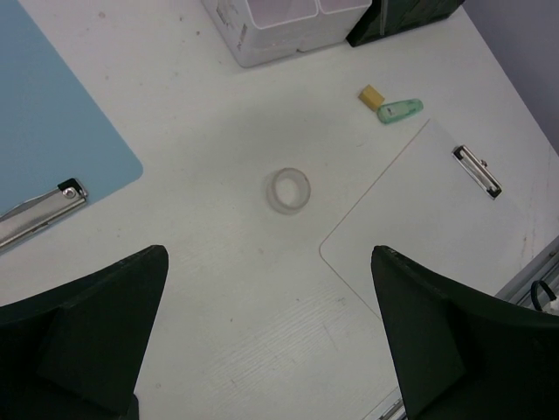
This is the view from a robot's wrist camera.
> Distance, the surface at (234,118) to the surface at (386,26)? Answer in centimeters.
It comes to 29.0 centimeters.
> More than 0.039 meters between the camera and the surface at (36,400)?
yes
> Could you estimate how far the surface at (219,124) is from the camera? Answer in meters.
Approximately 0.401 meters.
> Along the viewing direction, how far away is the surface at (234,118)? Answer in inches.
It's about 16.1 inches away.
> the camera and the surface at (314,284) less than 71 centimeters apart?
yes
